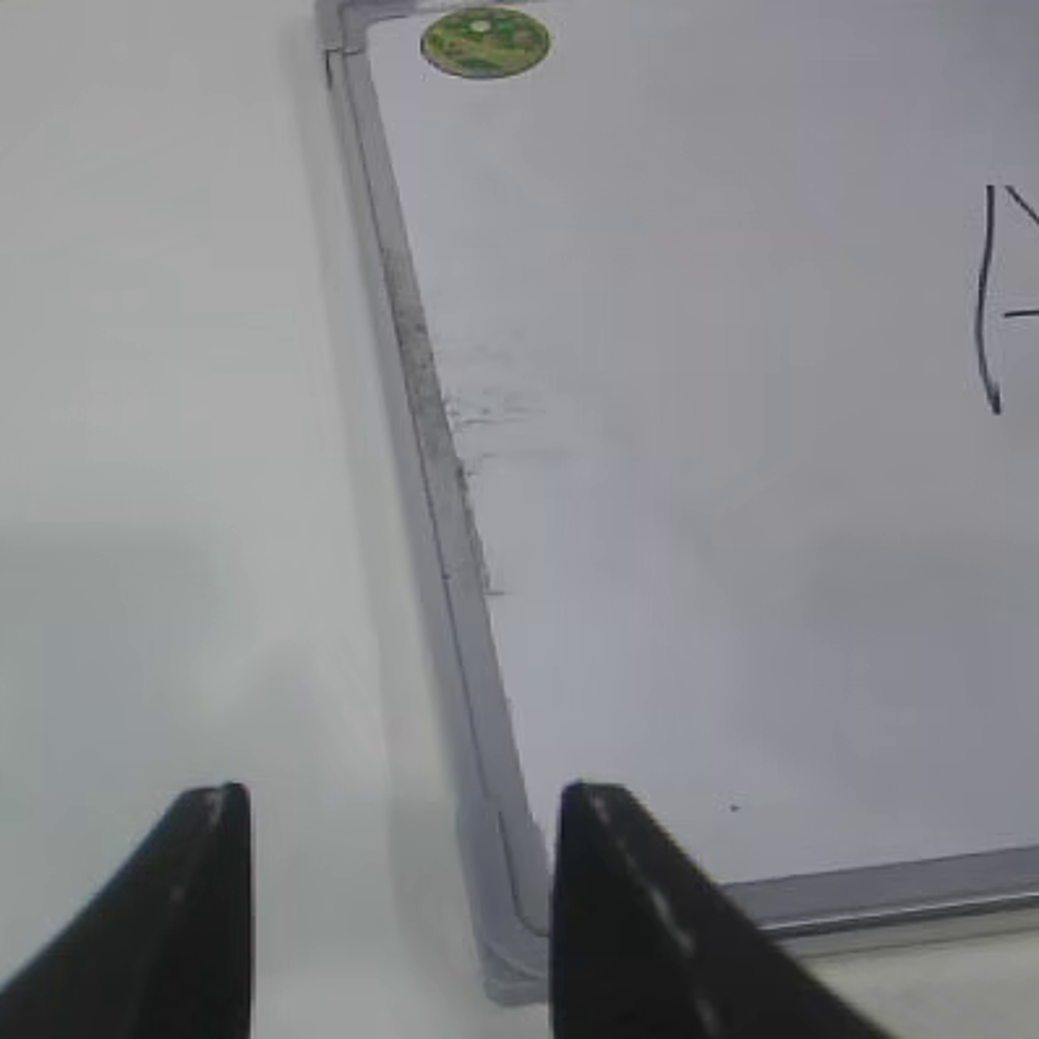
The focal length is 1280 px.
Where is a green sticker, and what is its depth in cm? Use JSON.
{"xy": [479, 40], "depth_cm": 56.5}
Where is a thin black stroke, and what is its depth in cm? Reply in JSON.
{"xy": [1014, 191], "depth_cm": 47.8}
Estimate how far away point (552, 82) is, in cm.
54.2
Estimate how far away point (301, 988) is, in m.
0.309
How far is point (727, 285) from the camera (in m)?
0.455
